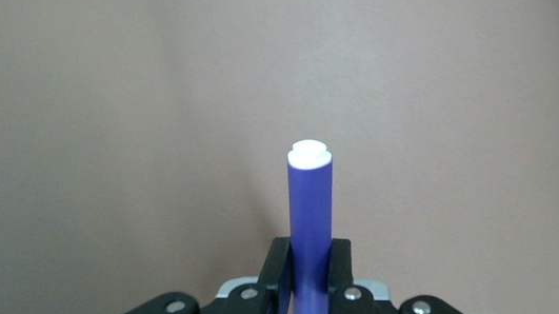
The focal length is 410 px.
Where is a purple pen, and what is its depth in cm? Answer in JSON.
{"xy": [310, 160], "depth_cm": 14.4}
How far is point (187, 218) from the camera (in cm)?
35.4
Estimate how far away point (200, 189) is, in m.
0.357
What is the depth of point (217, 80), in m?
0.364
